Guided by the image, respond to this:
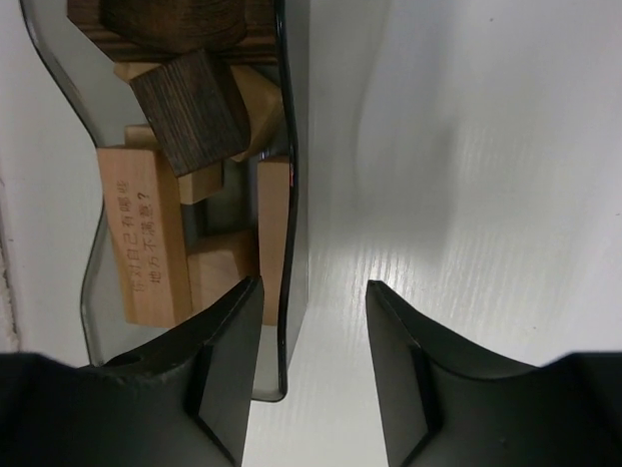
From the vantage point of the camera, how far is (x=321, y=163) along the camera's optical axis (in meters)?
0.178

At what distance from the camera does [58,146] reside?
196 mm

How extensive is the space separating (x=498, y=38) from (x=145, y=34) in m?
0.129

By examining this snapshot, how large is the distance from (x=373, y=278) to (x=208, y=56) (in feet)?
0.393

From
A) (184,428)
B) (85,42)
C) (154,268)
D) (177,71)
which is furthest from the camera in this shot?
(85,42)

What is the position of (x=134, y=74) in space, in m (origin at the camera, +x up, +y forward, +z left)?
(0.055, 0.137, 0.061)

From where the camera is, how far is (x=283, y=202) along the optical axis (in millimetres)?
152

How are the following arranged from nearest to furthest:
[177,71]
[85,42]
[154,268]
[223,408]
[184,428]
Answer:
[184,428], [223,408], [177,71], [154,268], [85,42]

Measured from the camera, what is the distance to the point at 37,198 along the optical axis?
20.7cm

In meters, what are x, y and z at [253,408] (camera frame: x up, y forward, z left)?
(-0.102, 0.228, 0.033)

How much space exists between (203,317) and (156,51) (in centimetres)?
8.6

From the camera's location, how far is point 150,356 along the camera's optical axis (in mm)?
80

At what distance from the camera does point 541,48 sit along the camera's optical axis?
0.494 ft

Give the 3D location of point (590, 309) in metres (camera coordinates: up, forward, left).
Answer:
(-0.035, 0.178, -0.129)

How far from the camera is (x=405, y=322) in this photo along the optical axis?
0.330 feet

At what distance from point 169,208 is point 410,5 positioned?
12.3 centimetres

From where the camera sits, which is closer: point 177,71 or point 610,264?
point 177,71

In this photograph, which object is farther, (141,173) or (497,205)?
(497,205)

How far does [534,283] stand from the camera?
0.585 feet

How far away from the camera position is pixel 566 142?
15.9cm

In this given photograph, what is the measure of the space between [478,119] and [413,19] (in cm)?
4.8

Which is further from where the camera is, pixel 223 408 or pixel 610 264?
pixel 610 264

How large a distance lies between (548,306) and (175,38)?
189 millimetres
